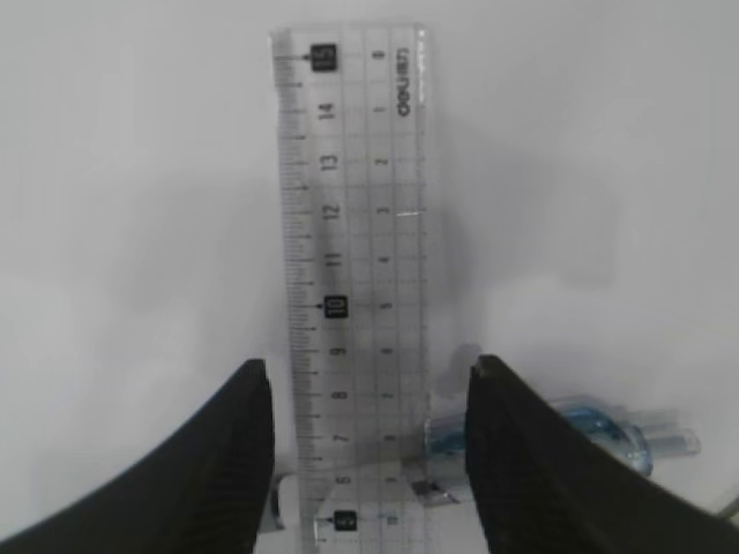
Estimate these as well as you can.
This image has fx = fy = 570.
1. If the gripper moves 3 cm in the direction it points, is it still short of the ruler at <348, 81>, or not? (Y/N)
N.
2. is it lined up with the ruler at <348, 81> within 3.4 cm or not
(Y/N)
N.
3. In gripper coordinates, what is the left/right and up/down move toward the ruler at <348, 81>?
0.3 cm to the left; 5.8 cm up.
